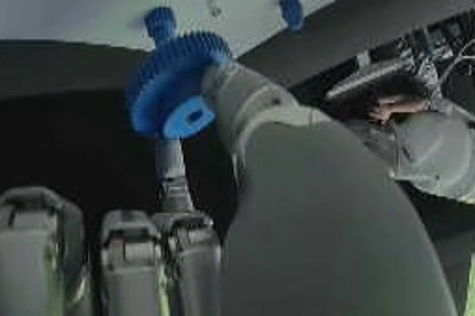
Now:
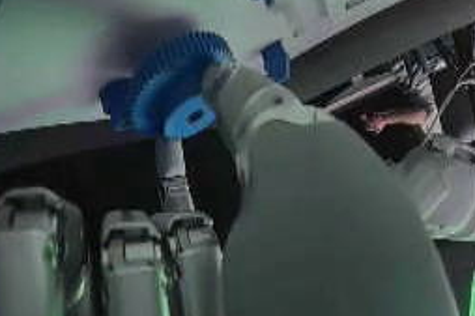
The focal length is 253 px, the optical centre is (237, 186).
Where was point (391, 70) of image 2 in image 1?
[398, 56]
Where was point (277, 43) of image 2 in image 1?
out of view
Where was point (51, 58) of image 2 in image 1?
out of view
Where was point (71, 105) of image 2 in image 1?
[119, 25]
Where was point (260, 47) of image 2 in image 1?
out of view
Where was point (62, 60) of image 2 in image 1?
out of view
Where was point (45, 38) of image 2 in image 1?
out of view
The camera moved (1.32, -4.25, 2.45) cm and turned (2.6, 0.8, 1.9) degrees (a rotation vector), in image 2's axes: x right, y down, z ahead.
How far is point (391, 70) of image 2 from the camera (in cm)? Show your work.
Match in image 1: (398, 56)
Lens distortion: too large to triangulate
Estimated depth: about 128.3 cm
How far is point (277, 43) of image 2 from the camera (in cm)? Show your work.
Match in image 1: out of view, so can't triangulate
Estimated depth: about 19.1 cm
